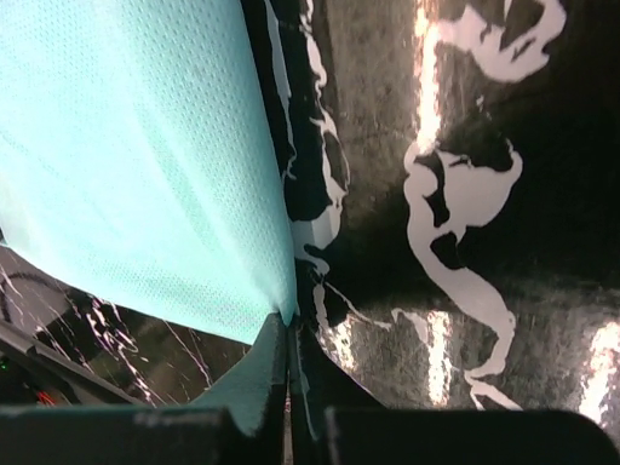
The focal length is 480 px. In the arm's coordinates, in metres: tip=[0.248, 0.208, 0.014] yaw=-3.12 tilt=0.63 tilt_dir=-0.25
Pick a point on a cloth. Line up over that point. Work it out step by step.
Cloth: pixel (131, 150)
Going straight down, the gripper lands at: (301, 311)
Gap right in the picture ≈ -0.048 m
Gap up in the picture ≈ 0.049 m
Picture right, in the arm's axes = (cos(yaw), sin(yaw)) = (cos(-3.12), sin(-3.12)) = (-1.000, -0.022)
Picture up, in the arm's axes = (-sin(yaw), cos(yaw)) = (0.022, -1.000)
Move = gap right · picture right + gap up · picture up = -0.048 · (-1.000, -0.022) + 0.049 · (0.022, -1.000) = (0.049, -0.048) m
Target = tip + move = (0.248, 0.208) + (0.049, -0.048) = (0.297, 0.160) m
Length of the move = √(0.049² + (-0.048)²) = 0.069 m
Lined up already (within 0.02 m)? 0.069 ≥ 0.02, so no
